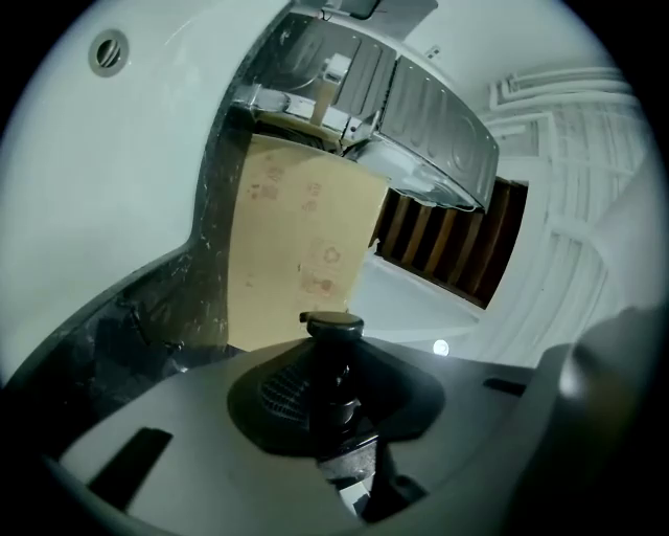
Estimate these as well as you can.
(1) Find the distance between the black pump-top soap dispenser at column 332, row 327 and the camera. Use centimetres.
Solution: Roughly 9.2 centimetres
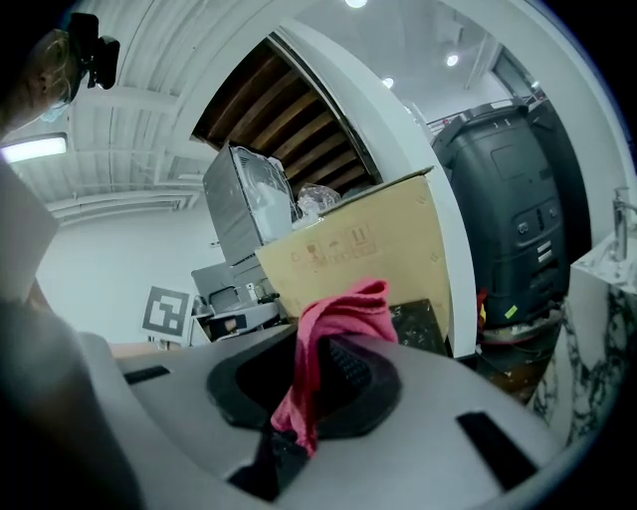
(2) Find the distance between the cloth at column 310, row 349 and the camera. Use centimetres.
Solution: Roughly 9.2 centimetres
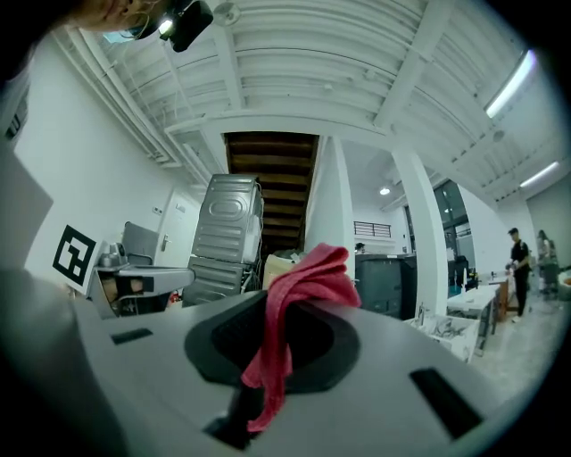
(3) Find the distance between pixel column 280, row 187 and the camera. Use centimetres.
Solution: Roughly 215.8 centimetres
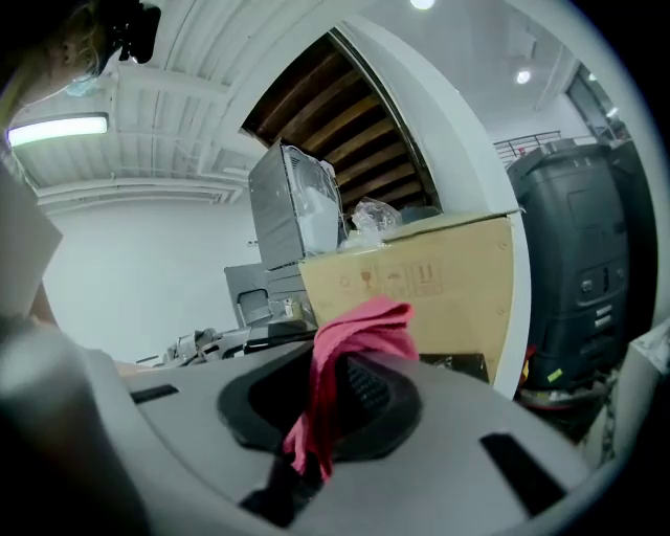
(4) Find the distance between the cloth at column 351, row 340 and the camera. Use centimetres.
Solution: Roughly 9.5 centimetres
